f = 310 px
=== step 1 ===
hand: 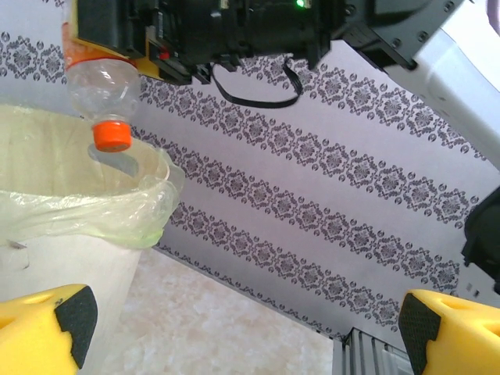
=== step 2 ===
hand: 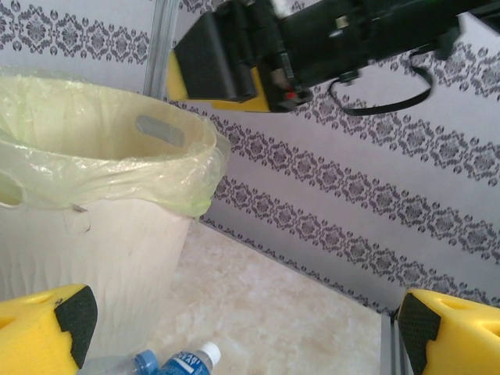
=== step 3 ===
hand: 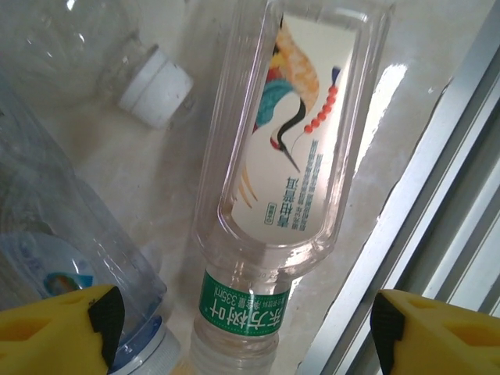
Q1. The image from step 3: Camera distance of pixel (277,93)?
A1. The range from the camera to pixel (277,93) is 4.0 in.

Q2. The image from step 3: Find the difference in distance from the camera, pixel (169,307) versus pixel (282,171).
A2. With pixel (282,171) set to zero depth, pixel (169,307) sits at 2.6 in.

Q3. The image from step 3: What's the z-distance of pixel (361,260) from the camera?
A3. The camera's distance to pixel (361,260) comes out to 7.0 in.

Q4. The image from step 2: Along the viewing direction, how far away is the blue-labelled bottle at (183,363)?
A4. Relative to the camera, the blue-labelled bottle at (183,363) sits at a depth of 13.8 in.

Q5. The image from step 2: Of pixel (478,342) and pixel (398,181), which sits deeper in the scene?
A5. As for pixel (478,342) and pixel (398,181), the farther away is pixel (398,181).

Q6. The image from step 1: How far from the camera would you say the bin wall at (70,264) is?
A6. The range from the camera to the bin wall at (70,264) is 10.4 in.

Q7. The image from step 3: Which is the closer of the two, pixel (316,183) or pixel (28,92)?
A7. Measured from the camera, the closer of pixel (316,183) and pixel (28,92) is pixel (316,183).

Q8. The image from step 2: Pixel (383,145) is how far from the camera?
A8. The estimated depth of pixel (383,145) from the camera is 23.6 in.

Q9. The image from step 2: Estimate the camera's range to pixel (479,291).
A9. The depth at pixel (479,291) is 23.6 in.

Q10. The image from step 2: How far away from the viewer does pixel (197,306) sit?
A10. Relative to the camera, pixel (197,306) sits at a depth of 20.2 in.

